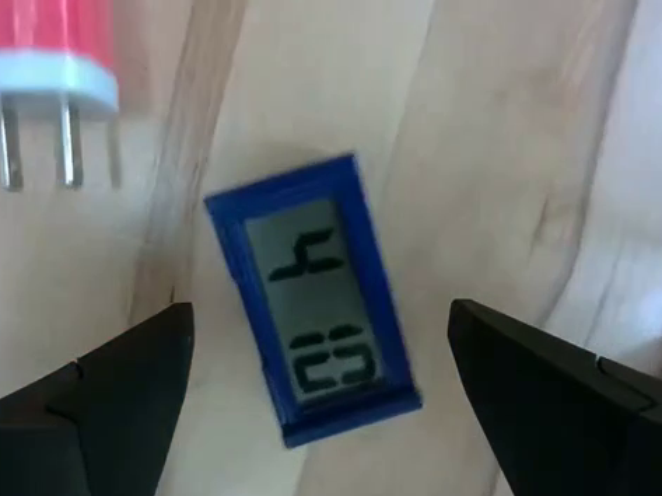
Which way would a fan aimed from the grey display at the pink plug push the air, left or right as seen by the camera?
Left.
If the arm must stay on the far side of the grey display from the pink plug, which side of the grey display should it be on, left or right?
Right.
